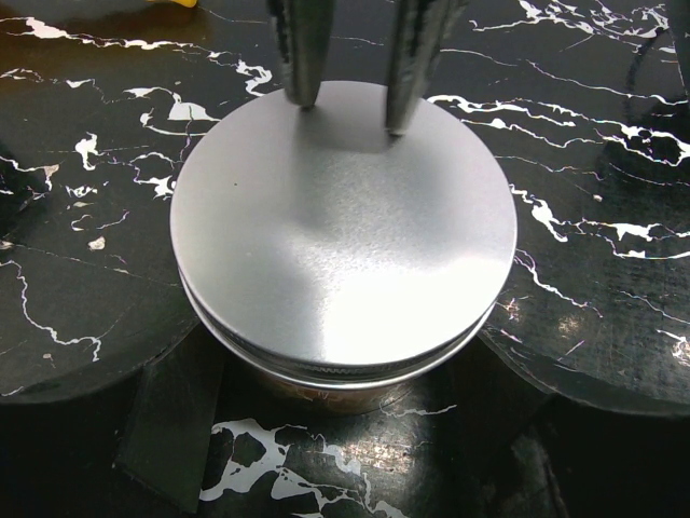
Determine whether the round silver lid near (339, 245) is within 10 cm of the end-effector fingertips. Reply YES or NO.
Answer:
YES.
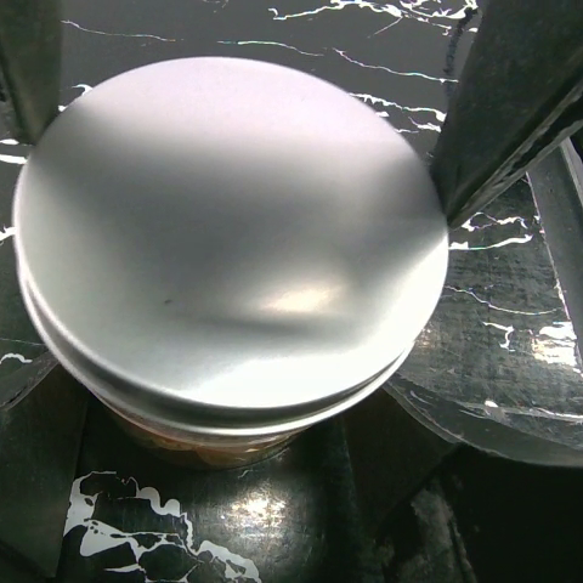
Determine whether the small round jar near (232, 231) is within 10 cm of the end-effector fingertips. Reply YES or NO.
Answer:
YES.
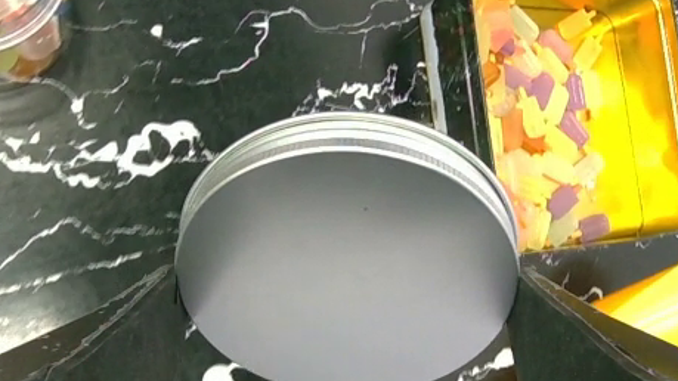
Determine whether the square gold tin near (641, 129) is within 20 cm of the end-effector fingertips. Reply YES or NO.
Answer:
NO.
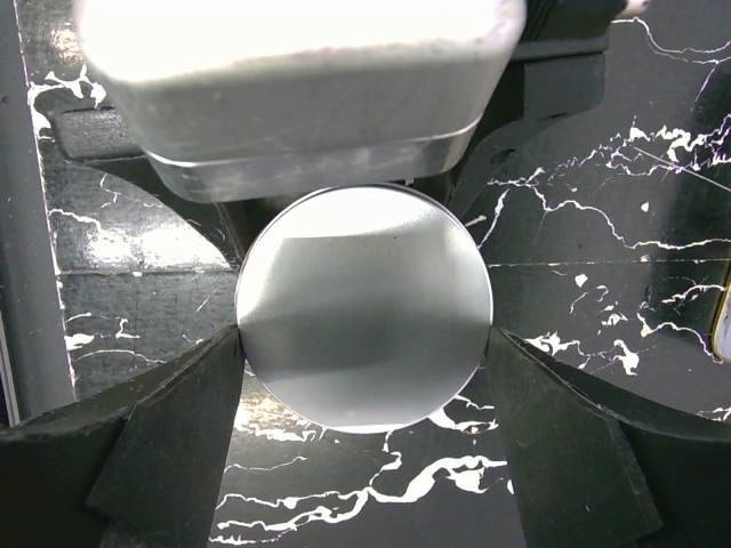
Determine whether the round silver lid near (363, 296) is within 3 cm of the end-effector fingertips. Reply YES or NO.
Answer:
YES.
